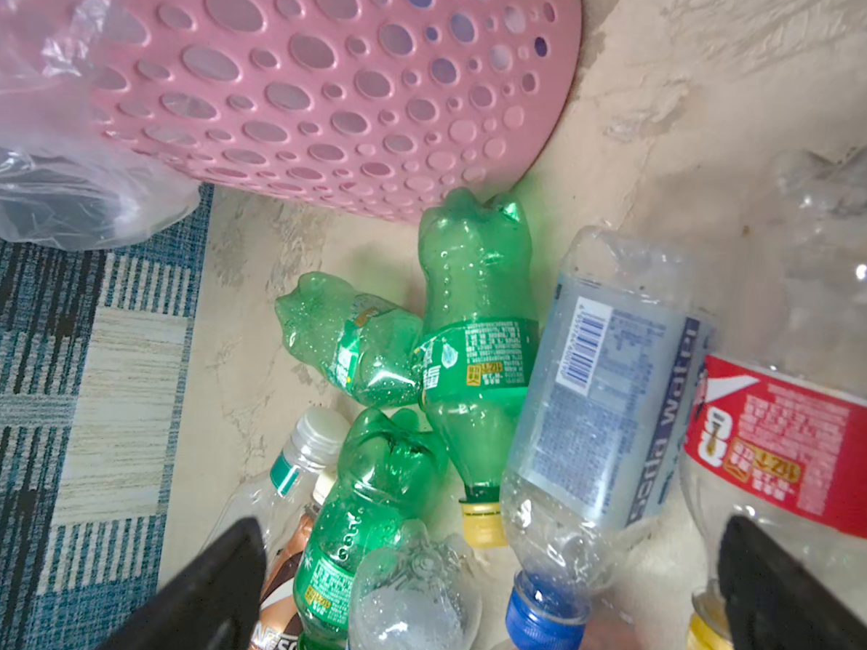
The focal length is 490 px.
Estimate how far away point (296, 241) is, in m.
0.51
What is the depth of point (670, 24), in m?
0.25
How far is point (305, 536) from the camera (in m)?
0.33
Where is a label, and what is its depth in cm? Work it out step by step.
Position in the image: (821, 451)
Endpoints: (785, 509), (822, 387)
Size in pixels = sqrt((822 - 785)^2 + (509 - 387)^2) = 127 px
Actual size ≈ 3.2 cm
Depth = focal length * actual size / size in pixels = 490 * 3.2 / 127 = 12.3 cm
